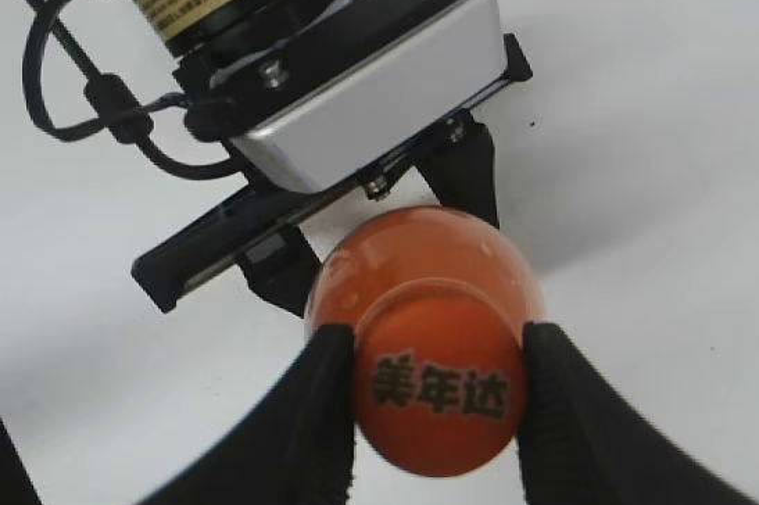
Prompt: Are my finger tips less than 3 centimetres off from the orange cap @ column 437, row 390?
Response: Yes.

